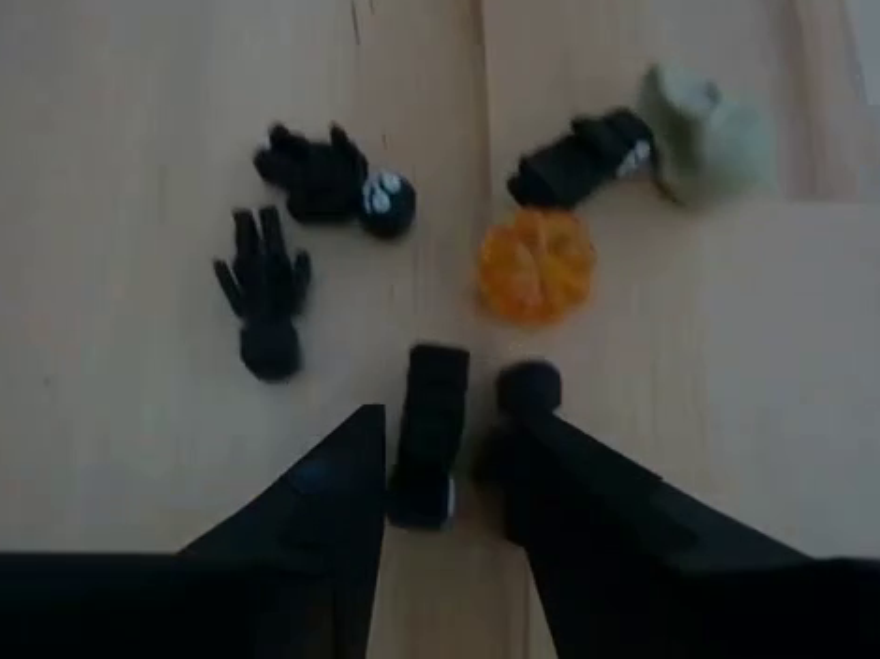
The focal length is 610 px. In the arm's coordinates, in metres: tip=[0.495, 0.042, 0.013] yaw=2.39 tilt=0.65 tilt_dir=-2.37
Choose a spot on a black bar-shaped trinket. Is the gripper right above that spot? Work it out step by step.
Black bar-shaped trinket: pixel (429, 407)
Where the gripper would land: (438, 434)
Gap right in the picture ≈ -0.002 m
Gap up in the picture ≈ 0.005 m
Picture right, in the arm's axes = (cos(yaw), sin(yaw)) = (cos(2.39), sin(2.39)) = (-0.731, 0.683)
Picture up, in the arm's axes = (-sin(yaw), cos(yaw)) = (-0.683, -0.731)
Move = gap right × picture right + gap up × picture up = -0.002 × (-0.731, 0.683) + 0.005 × (-0.683, -0.731) = (-0.002, -0.005) m
Goal = tip + move = (0.495, 0.042) + (-0.002, -0.005) = (0.493, 0.037) m
Length of the move = √((-0.002)² + (-0.005)²) = 0.005 m
Lined up (within 0.02 m)? 0.005 < 0.02, so yes
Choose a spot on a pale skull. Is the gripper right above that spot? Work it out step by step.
Pale skull: pixel (708, 137)
Where the gripper would land: (438, 434)
Gap right in the picture ≈ 0.056 m
Gap up in the picture ≈ 0.060 m
Picture right, in the arm's axes = (cos(yaw), sin(yaw)) = (cos(2.39), sin(2.39)) = (-0.731, 0.683)
Picture up, in the arm's axes = (-sin(yaw), cos(yaw)) = (-0.683, -0.731)
Move = gap right × picture right + gap up × picture up = 0.056 × (-0.731, 0.683) + 0.060 × (-0.683, -0.731) = (-0.082, -0.006) m
Goal = tip + move = (0.495, 0.042) + (-0.082, -0.006) = (0.413, 0.036) m
Length of the move = √((-0.082)² + (-0.006)²) = 0.082 m
Lined up (within 0.02 m)? 0.082 ≥ 0.02, so no
